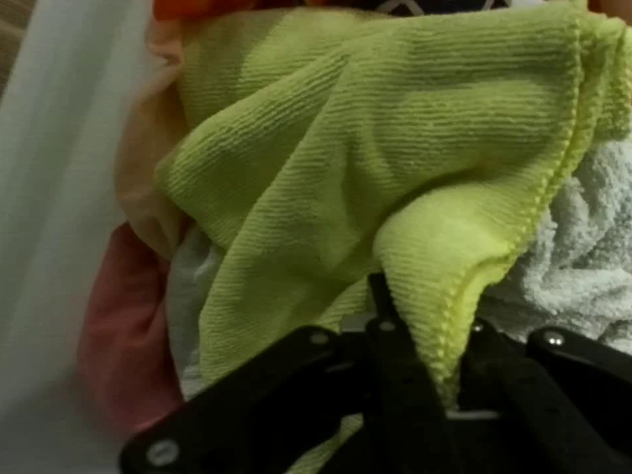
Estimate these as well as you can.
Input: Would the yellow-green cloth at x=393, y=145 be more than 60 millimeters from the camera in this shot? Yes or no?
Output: yes
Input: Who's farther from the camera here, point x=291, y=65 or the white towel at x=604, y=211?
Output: point x=291, y=65
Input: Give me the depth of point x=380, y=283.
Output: 155 millimeters
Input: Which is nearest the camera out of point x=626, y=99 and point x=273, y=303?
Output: point x=626, y=99
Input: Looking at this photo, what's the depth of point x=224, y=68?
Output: 177 millimeters
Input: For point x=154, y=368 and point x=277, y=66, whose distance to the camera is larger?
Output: point x=154, y=368
